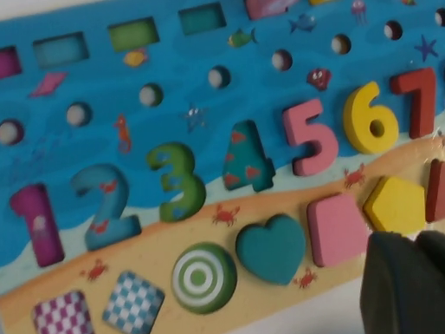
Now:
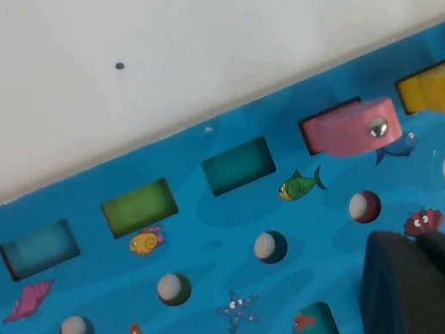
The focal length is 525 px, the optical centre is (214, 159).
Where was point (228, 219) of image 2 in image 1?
[192, 53]
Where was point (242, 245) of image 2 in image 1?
[200, 72]
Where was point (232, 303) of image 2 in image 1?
[190, 111]
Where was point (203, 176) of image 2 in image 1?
[177, 21]
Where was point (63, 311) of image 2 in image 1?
[71, 97]
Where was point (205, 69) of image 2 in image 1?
out of view
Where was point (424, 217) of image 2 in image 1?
[320, 72]
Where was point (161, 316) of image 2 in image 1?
[141, 111]
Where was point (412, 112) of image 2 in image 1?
[313, 4]
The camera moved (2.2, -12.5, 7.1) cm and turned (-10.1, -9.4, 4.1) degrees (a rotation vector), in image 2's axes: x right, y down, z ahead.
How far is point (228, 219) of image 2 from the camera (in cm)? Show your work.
Same point in image 1: (192, 53)
Lens distortion: small
Without the rotation = (192, 53) rotated by (10.1, 9.4, -4.1) degrees = (268, -50)
Shift in y = -50 - 219 = -269 px
Pixels from centre = -50 - 159 = -209 px
Depth = (focal length · move down - pixels from centre · move ahead) / shift = (525 · (-12.5) - (-209) · 7.1) / (-269) = (-6562.5 - (-1483.9)) / (-269) = -5078.6 / (-269) = 18.9 cm
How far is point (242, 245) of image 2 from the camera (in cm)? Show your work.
Same point in image 1: (200, 72)
Lens distortion: small
Without the rotation = (200, 72) rotated by (10.1, 9.4, -4.1) degrees = (278, -30)
Shift in y = -30 - 245 = -275 px
Pixels from centre = -30 - 159 = -189 px
Depth = (focal length · move down - pixels from centre · move ahead) / shift = (525 · (-12.5) - (-189) · 7.1) / (-275) = (-6562.5 - (-1341.9)) / (-275) = -5220.6 / (-275) = 19.0 cm
